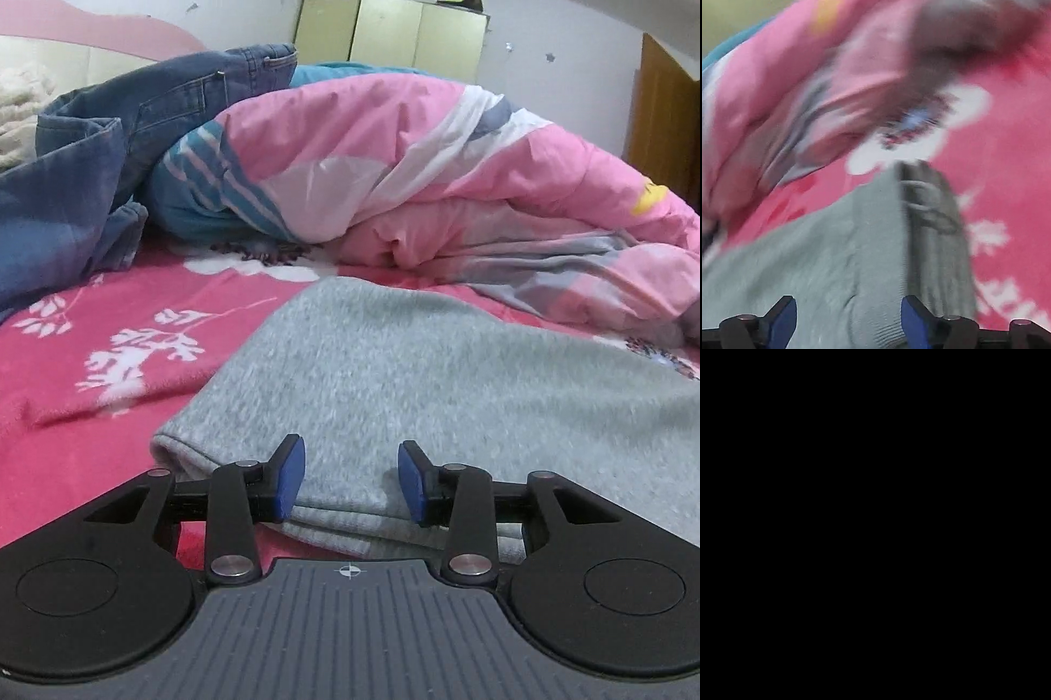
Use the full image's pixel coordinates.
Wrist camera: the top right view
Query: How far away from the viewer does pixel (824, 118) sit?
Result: Its depth is about 21.0 inches.
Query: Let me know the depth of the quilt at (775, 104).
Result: I'd estimate 22.0 inches.
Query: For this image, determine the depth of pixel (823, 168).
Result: About 22.1 inches.
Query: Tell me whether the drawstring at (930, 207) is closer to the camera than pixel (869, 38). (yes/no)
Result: yes
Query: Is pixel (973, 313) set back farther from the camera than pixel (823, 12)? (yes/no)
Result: no
